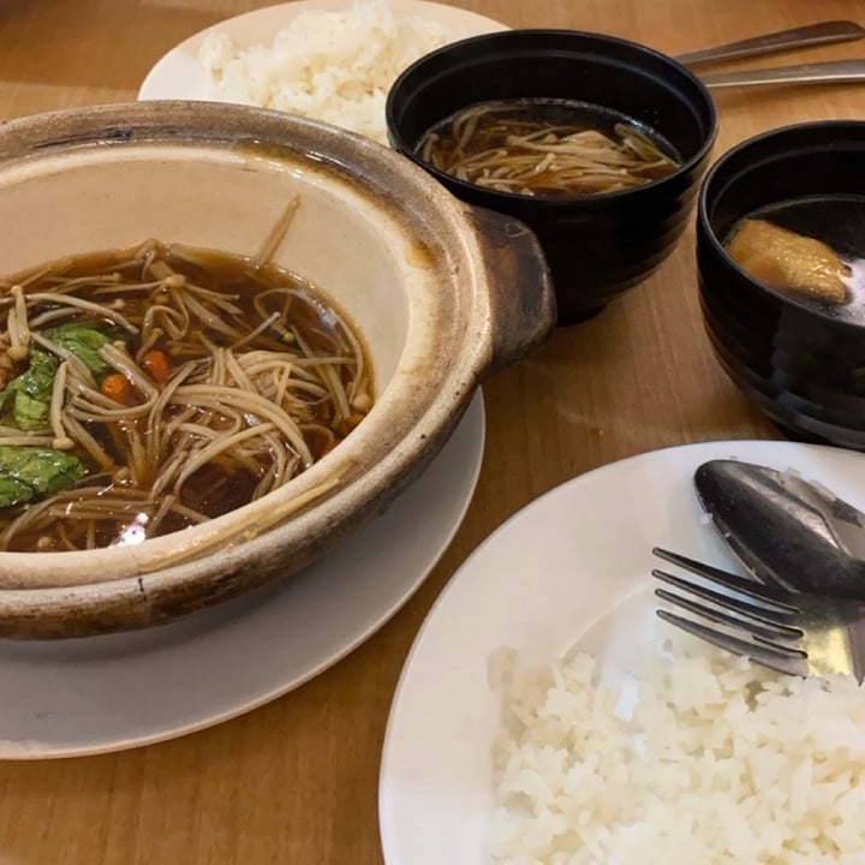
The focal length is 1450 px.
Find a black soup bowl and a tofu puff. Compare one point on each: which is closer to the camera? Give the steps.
Black soup bowl: pixel (595, 78), depth ≈ 55.0 cm
Tofu puff: pixel (791, 261), depth ≈ 48.3 cm
Comparison: 48.3 < 55.0
Closer to the camera: tofu puff
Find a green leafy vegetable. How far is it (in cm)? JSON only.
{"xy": [34, 391], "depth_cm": 46.6}
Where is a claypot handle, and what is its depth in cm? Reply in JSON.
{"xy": [514, 286], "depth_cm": 42.6}
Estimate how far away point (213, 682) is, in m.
0.402
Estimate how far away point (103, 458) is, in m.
0.448
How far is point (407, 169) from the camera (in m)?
0.463
